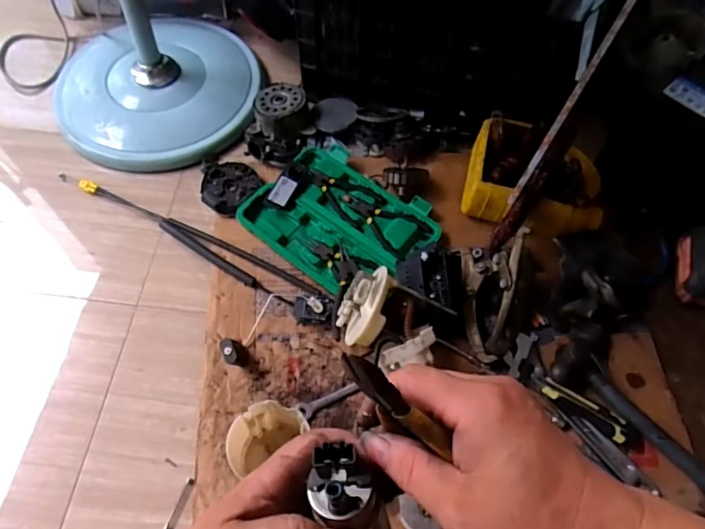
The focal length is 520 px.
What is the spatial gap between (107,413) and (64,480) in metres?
0.097

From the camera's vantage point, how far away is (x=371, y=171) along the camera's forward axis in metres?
0.975

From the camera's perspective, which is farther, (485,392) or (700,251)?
(700,251)

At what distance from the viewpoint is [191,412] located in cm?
76.2

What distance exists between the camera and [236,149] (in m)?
1.006

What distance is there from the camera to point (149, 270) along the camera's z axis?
2.864 ft

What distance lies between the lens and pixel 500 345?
779 millimetres

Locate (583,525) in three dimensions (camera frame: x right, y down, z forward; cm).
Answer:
(9.6, 10.8, 21.5)

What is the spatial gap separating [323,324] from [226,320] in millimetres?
154

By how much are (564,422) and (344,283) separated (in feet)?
1.249

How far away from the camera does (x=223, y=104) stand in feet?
3.395

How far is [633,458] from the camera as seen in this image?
2.401 feet

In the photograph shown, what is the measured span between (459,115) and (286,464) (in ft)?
2.802

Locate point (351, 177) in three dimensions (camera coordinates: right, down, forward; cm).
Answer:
(-0.2, -15.8, 94.5)

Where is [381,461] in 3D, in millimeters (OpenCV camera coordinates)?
(14, 98, 258)

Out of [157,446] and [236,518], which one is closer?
[236,518]

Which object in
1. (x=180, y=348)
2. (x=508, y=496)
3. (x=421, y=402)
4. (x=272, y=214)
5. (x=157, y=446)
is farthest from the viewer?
(x=272, y=214)

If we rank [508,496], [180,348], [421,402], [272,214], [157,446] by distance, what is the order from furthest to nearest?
[272,214]
[180,348]
[157,446]
[421,402]
[508,496]

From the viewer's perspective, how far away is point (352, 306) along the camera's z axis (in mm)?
733

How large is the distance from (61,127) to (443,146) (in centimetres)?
73.8

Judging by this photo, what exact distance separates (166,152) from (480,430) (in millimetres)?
908

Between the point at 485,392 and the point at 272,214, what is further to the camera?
the point at 272,214

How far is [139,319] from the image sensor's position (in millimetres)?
829
